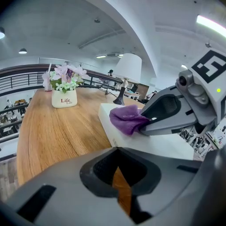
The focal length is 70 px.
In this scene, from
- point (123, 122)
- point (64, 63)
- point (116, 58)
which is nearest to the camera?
point (123, 122)

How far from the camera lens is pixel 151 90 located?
392.2cm

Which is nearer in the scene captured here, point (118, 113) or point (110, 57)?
point (118, 113)

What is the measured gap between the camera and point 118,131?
0.144 metres

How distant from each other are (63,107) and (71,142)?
0.202m

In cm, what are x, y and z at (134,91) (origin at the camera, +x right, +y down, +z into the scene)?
(98.6, -102.3, 291.7)

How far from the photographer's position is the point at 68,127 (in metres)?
0.185

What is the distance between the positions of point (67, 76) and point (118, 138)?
29.5 cm

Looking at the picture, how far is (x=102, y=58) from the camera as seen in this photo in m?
5.050

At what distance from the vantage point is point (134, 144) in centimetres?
12.5

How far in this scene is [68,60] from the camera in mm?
3726

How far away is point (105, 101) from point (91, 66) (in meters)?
6.396

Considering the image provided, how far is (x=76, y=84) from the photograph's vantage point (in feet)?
0.774

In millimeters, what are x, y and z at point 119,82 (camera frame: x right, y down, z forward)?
(145, -714, 1485)

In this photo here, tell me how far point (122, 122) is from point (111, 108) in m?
0.126

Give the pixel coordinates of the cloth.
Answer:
(128, 118)

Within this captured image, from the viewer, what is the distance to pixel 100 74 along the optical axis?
995 mm

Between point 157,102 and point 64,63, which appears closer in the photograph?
point 157,102
